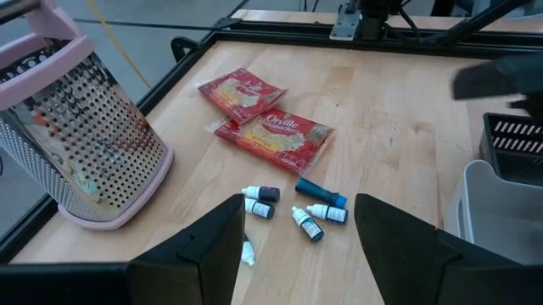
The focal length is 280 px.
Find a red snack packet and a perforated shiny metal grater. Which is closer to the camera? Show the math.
Red snack packet: pixel (238, 91), depth ~ 49.4 cm
Perforated shiny metal grater: pixel (80, 138), depth ~ 27.8 cm
Comparison: 27.8 < 49.4
Answer: perforated shiny metal grater
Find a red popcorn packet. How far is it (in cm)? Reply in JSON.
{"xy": [282, 136], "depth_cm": 41.6}
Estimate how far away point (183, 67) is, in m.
0.591
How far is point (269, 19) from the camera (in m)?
0.701
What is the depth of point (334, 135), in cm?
42.8
